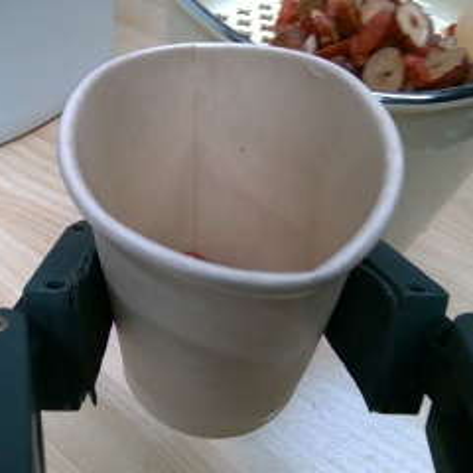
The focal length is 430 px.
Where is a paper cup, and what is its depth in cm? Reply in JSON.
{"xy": [227, 245], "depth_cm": 13.9}
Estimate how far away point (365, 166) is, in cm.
7.7
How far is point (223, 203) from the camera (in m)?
0.125
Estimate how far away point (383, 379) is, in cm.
7.6
